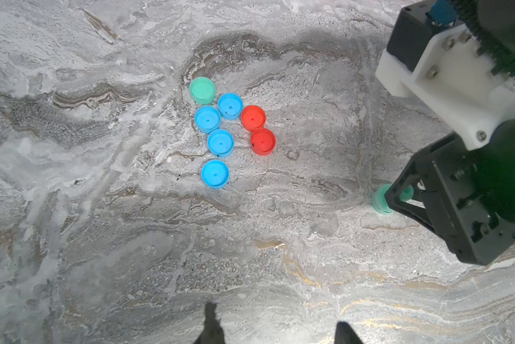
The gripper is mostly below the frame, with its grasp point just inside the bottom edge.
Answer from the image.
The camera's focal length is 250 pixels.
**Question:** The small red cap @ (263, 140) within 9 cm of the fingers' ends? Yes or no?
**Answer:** No.

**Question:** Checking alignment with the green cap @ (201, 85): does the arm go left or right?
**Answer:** left

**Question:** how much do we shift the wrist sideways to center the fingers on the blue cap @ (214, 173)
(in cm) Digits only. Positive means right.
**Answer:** -6.3

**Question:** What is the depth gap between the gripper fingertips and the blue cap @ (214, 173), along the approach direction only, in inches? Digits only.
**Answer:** 6.4

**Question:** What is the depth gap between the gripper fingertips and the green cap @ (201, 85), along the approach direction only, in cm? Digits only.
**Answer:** 22.1

